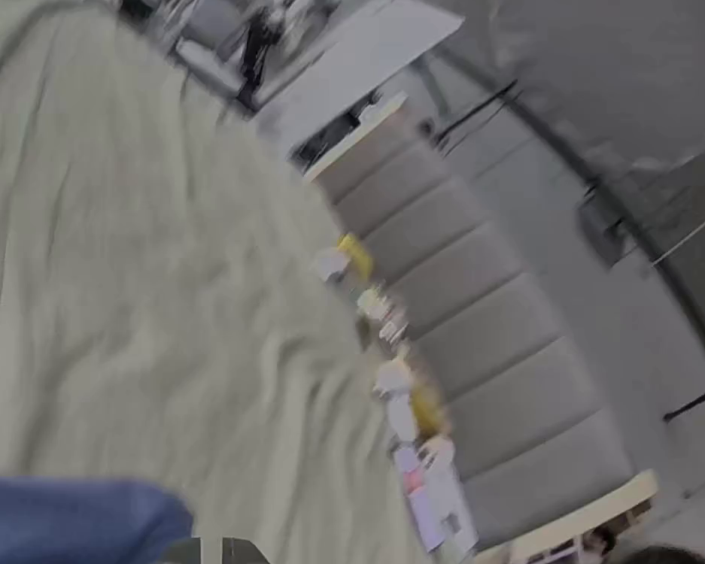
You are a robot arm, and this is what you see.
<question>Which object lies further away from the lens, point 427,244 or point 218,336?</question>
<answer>point 427,244</answer>
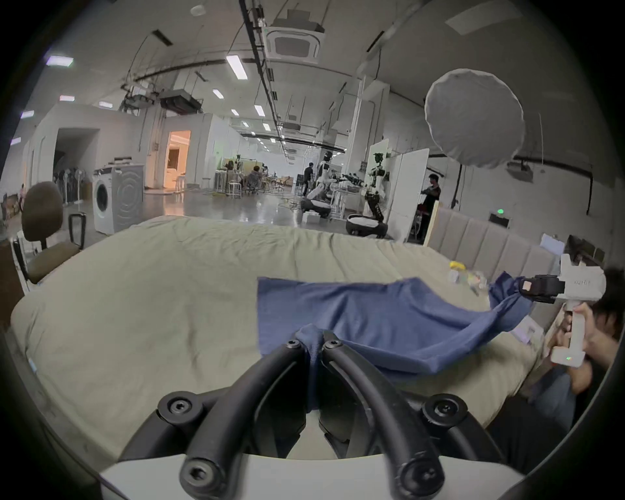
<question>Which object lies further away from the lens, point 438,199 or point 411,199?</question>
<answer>point 438,199</answer>
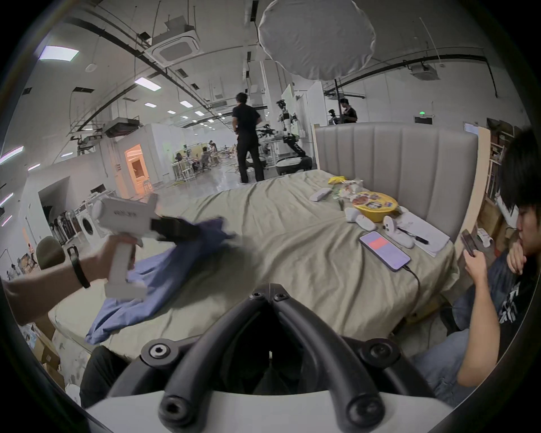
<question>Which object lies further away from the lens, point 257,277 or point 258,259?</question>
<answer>point 258,259</answer>
